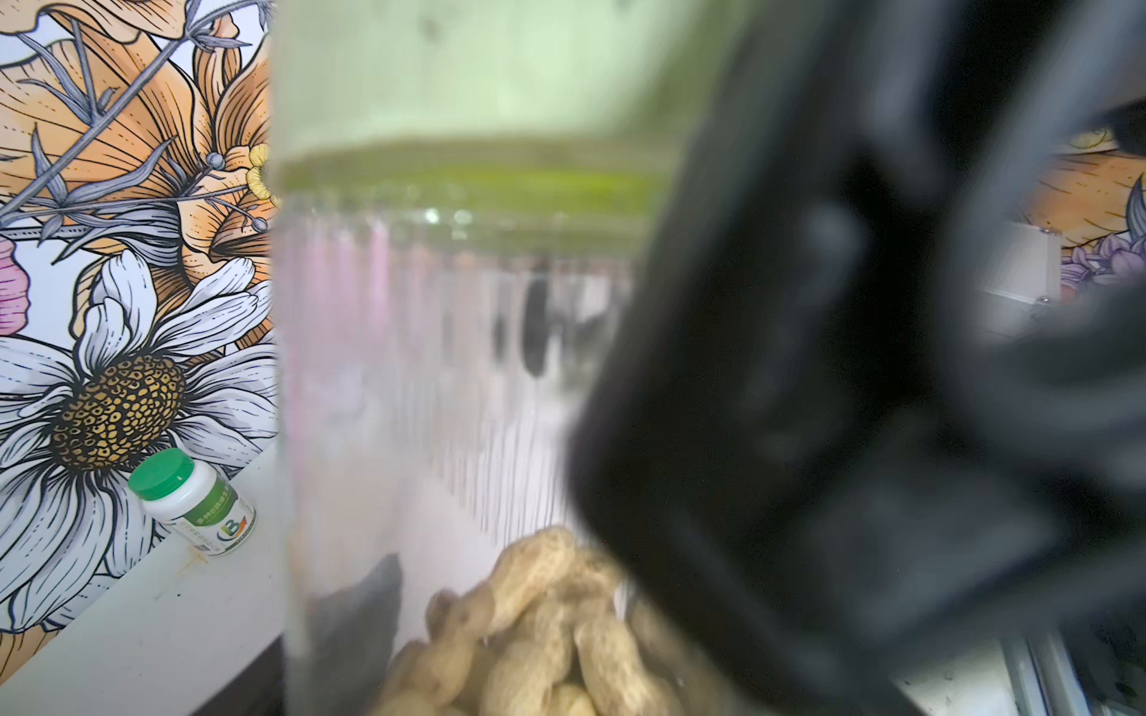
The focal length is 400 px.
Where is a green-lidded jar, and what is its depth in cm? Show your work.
Position in the image: (185, 493)
Edges: (145, 460), (240, 541)
Size in pixels = √((240 − 145)² + (541 − 460)²) = 125 px
True size ≈ 10.7 cm
Distance = focal length × true size / size in pixels = 400 × 10.7 / 125 = 34.2 cm
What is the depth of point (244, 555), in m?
0.392
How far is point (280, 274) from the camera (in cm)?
44.3
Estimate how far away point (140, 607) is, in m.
0.363
